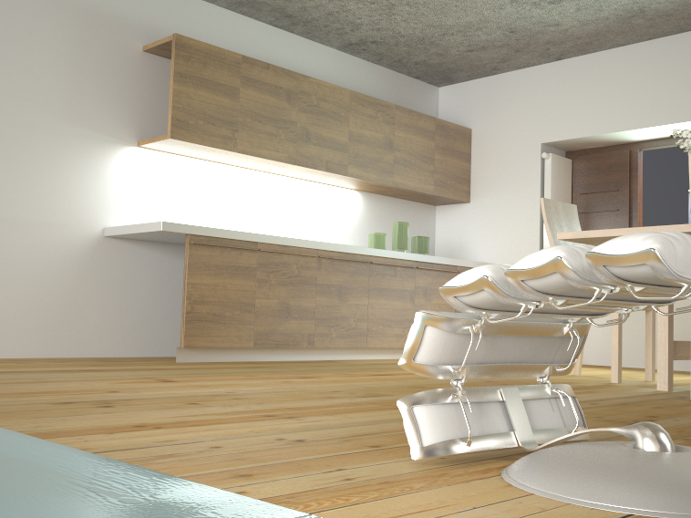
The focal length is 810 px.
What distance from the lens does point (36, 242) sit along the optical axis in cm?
470

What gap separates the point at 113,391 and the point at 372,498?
70.8 inches

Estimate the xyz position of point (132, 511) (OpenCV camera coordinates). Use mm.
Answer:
(-298, 353, 1130)

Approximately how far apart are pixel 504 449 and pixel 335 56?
17.2 ft

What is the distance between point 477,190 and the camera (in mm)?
7069

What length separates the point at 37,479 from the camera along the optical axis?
1323 millimetres

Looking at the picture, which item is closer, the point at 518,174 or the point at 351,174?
the point at 351,174

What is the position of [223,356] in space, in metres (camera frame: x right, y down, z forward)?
(-0.74, 0.59, 4.93)

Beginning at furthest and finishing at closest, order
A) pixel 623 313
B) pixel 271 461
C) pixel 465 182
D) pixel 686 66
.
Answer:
1. pixel 465 182
2. pixel 686 66
3. pixel 623 313
4. pixel 271 461

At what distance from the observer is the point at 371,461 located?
5.26ft

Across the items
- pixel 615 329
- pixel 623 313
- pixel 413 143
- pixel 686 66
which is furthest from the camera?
pixel 413 143

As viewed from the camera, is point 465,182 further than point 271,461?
Yes

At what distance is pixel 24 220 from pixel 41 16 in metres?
1.21

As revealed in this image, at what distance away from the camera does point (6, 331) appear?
4564 mm

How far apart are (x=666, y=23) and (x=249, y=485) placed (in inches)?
213

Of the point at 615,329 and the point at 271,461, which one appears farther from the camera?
the point at 615,329

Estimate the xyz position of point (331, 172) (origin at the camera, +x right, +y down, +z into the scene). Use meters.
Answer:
(-0.10, -0.63, 5.90)

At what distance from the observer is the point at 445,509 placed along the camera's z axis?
1206 mm

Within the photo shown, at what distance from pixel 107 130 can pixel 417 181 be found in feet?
8.51

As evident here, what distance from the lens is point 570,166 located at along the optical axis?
6.82 meters

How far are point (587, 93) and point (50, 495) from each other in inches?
234

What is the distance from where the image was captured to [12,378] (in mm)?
3227

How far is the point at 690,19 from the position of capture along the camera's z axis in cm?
564
